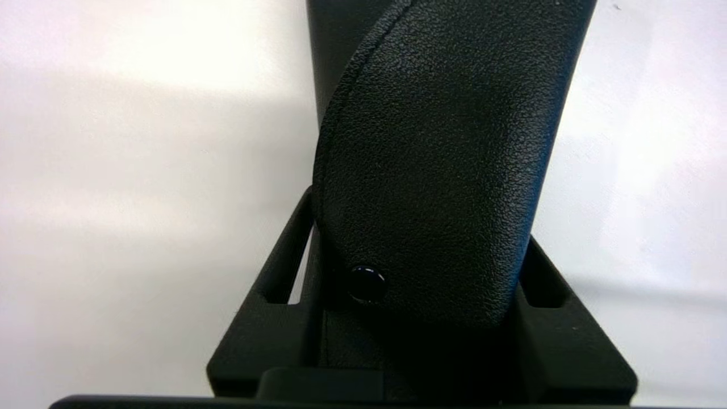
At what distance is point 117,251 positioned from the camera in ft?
0.54

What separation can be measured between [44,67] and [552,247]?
237mm

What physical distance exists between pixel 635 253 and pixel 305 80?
0.17 metres

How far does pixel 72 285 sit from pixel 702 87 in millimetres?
300

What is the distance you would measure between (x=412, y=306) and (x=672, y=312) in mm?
169

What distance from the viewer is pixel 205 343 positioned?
171 mm

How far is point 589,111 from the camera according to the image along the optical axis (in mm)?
166

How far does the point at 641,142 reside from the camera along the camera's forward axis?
169 mm

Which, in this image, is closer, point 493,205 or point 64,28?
point 493,205

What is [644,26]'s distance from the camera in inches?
6.38

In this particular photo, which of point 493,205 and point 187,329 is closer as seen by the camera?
point 493,205

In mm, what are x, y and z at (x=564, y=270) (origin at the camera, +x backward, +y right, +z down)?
(-175, 96, 30)

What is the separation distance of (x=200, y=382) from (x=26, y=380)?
7.8 centimetres

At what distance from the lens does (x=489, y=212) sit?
0.08m

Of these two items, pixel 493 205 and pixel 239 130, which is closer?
pixel 493 205

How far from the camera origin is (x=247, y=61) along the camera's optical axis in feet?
0.51

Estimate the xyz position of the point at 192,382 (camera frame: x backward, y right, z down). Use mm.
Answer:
(-173, -81, 84)

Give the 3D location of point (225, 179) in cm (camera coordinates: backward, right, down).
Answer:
(-16.2, -6.1, -1.2)

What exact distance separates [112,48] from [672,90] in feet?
0.81

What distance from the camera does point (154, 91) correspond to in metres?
0.16

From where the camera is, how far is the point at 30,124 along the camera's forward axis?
15.5 centimetres
